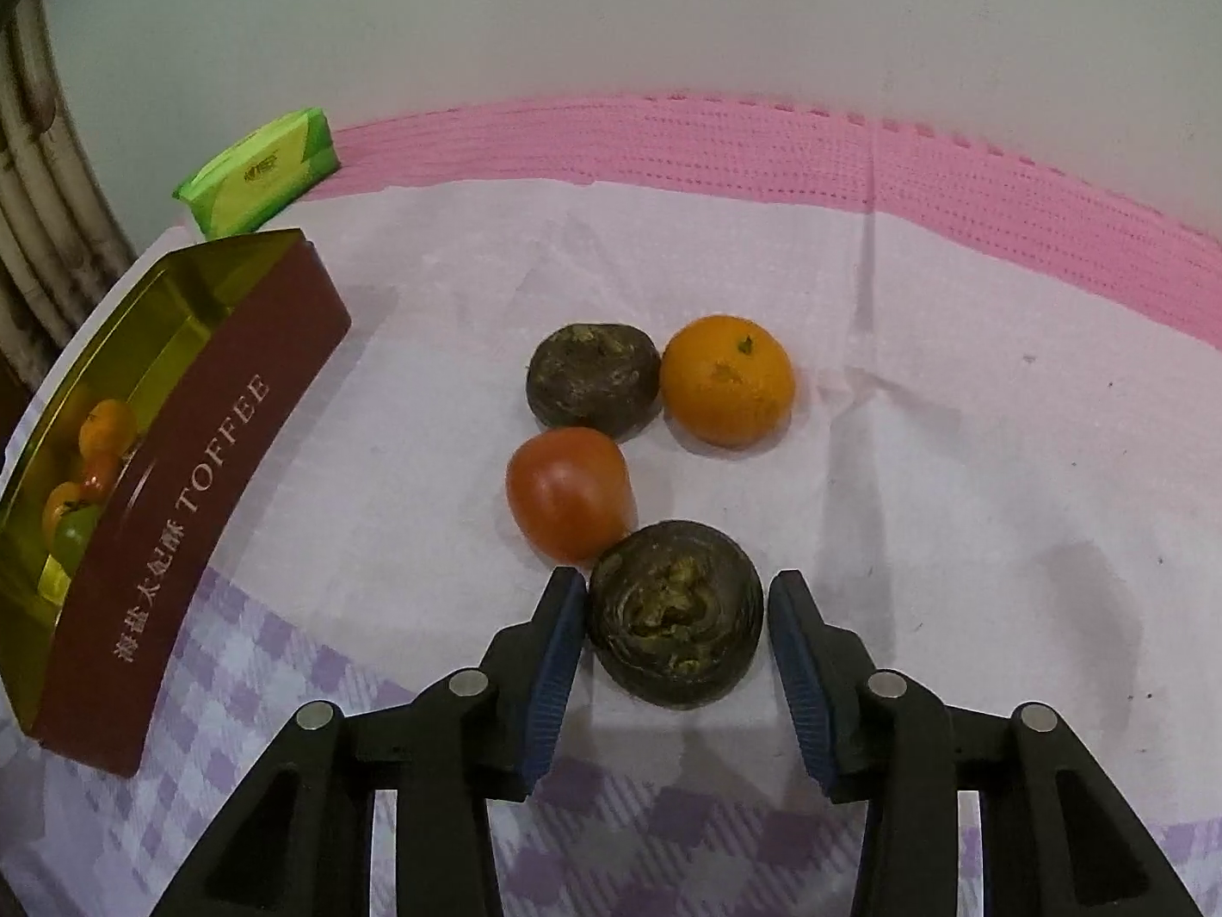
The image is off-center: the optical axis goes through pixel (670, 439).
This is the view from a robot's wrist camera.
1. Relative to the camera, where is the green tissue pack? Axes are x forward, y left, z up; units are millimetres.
[282, 300, 220]
